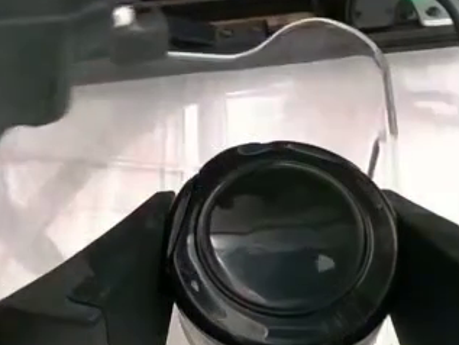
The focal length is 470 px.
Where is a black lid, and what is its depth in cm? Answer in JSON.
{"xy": [281, 251], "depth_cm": 8.2}
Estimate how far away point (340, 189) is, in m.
0.09
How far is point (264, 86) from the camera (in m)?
0.32
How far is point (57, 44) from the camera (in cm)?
11.3
